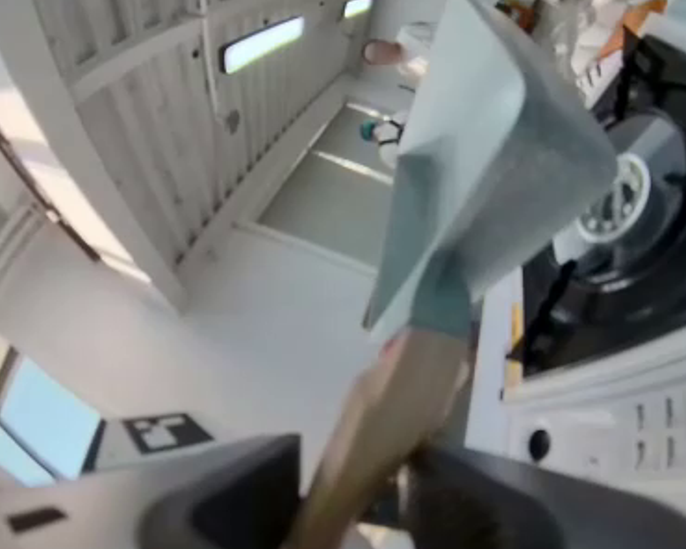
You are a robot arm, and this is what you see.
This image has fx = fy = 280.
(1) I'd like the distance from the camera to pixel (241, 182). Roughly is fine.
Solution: About 3.3 m from the camera.
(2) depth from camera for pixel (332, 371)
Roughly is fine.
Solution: Estimated at 2.4 m.
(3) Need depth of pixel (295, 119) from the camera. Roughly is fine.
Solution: It's 4.0 m away.
